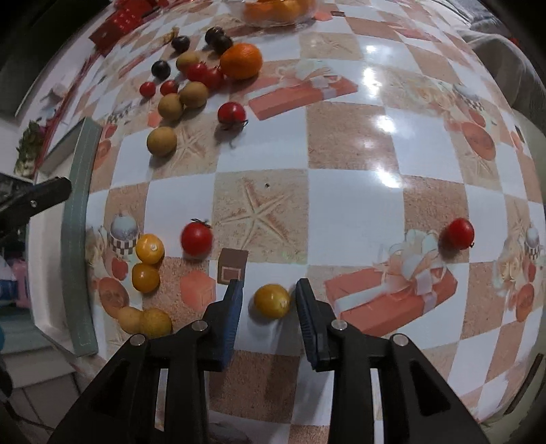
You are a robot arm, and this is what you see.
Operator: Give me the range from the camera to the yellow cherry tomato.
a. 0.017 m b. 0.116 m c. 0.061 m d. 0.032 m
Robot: b. 0.116 m
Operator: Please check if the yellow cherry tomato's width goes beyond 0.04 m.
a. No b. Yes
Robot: a. No
